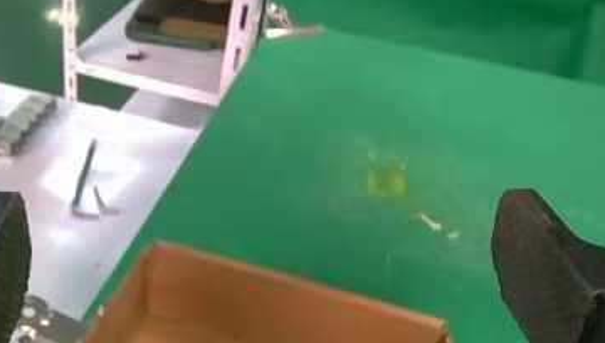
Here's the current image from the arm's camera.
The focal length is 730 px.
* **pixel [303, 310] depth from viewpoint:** 16.9 in
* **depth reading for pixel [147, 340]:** 17.0 in
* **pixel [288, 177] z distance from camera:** 23.9 in
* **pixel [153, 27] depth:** 70.4 in
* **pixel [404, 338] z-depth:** 16.7 in
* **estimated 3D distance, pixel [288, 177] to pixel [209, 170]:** 2.6 in
